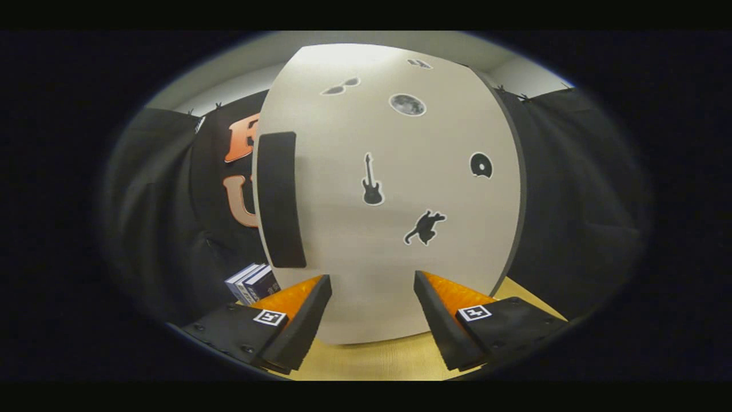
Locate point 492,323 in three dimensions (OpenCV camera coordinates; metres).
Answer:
(0.054, 0.056, 0.055)

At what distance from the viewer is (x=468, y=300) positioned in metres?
0.087

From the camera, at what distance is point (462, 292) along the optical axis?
0.322 ft

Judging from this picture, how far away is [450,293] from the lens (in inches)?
3.93

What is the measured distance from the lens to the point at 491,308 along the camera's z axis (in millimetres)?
68

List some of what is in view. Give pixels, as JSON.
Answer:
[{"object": "closed cabinet door", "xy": [395, 229]}]

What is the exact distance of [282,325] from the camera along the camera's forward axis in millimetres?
64

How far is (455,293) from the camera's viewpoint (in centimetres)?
9.9

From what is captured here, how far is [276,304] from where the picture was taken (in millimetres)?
88

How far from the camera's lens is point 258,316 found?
2.55 inches

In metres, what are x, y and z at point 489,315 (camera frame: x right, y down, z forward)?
(0.056, 0.055, 0.062)
